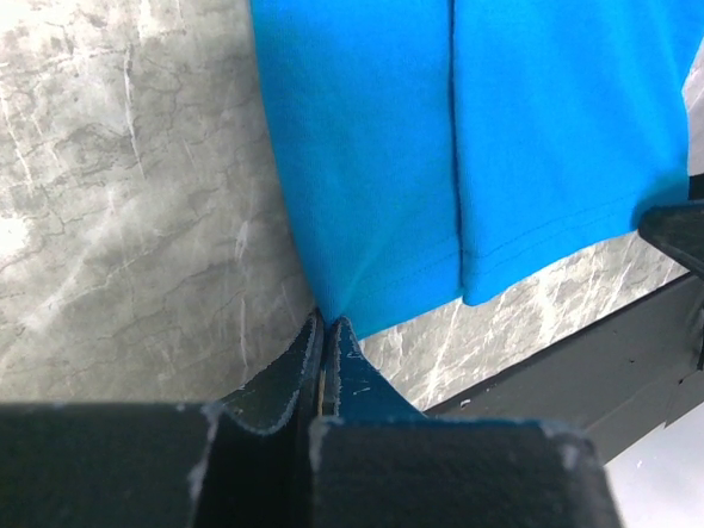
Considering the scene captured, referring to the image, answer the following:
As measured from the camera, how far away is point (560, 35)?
15.4 centimetres

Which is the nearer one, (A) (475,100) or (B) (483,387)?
(A) (475,100)

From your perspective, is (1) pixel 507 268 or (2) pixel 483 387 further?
(2) pixel 483 387

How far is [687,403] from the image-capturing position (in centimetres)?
33.5

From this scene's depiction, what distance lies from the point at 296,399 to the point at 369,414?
1.4 centimetres

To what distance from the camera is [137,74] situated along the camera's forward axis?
105 mm

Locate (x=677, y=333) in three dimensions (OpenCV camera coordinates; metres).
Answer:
(0.202, 0.043, 0.288)

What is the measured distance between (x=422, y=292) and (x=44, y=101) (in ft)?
0.394

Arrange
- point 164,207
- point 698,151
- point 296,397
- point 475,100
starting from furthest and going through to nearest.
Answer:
point 698,151 > point 475,100 > point 164,207 > point 296,397

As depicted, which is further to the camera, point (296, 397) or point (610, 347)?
point (610, 347)

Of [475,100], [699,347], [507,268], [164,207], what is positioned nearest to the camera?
[164,207]

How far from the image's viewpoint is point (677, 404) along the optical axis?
326 mm

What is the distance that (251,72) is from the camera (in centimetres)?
11.7

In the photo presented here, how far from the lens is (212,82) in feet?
0.371

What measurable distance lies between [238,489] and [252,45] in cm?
10.4

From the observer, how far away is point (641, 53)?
17.4 cm

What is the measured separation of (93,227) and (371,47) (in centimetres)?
8.5

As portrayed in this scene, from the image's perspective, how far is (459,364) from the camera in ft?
0.648

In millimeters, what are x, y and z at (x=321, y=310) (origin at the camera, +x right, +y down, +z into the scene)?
(-9, 15, 146)

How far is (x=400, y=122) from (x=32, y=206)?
97mm

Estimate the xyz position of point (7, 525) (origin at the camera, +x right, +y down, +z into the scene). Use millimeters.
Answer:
(-22, 16, 29)

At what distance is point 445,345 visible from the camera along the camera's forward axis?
188 millimetres

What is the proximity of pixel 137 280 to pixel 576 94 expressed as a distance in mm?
157
